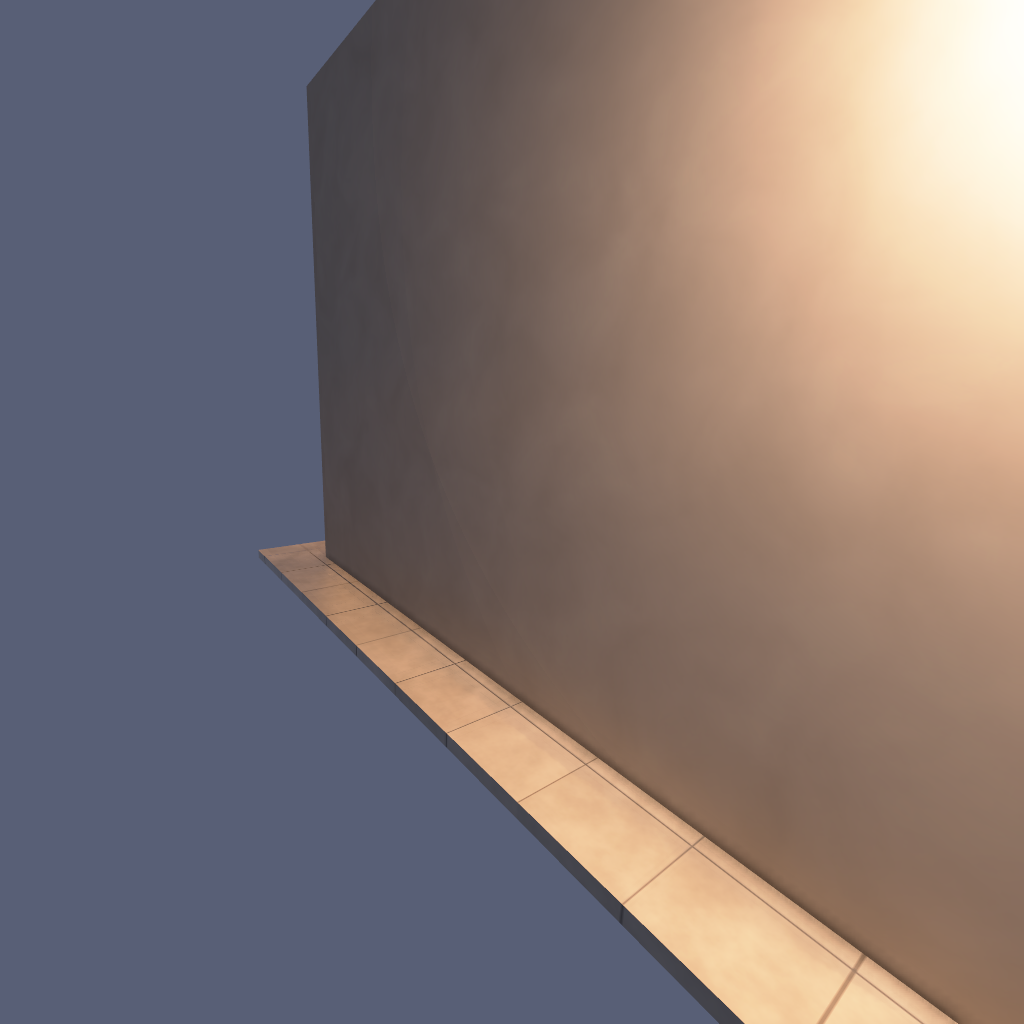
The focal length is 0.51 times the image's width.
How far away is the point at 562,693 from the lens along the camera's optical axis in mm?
1669

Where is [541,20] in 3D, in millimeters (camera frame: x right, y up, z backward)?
(79, 1310, -1436)

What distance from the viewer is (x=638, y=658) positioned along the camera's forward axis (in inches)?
55.56

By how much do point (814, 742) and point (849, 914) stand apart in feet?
1.10

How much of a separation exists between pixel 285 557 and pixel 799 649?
2915mm

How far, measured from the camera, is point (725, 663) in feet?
3.97

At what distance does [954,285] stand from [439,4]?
1878 mm

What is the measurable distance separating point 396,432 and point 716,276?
1556 millimetres

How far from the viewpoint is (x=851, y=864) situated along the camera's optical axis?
1043 millimetres

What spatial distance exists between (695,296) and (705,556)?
0.57 metres

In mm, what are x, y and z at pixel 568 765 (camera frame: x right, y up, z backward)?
(161, -723, -1538)

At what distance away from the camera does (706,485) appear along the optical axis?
1.20m

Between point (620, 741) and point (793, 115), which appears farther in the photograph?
point (620, 741)

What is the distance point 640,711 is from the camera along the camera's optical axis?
1.43 metres

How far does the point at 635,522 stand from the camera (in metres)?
1.37

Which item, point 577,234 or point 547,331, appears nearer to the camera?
point 577,234

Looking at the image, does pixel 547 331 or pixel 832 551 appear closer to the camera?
pixel 832 551

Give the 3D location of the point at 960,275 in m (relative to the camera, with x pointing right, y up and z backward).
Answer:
(0.684, 0.361, -0.822)

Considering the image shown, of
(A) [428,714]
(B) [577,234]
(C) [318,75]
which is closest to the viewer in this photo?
(B) [577,234]

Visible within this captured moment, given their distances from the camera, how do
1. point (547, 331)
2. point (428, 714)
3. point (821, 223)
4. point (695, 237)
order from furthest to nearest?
point (428, 714)
point (547, 331)
point (695, 237)
point (821, 223)

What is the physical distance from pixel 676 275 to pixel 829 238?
31.8 cm

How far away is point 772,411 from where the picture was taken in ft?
3.50

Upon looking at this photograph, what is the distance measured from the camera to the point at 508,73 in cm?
155.9
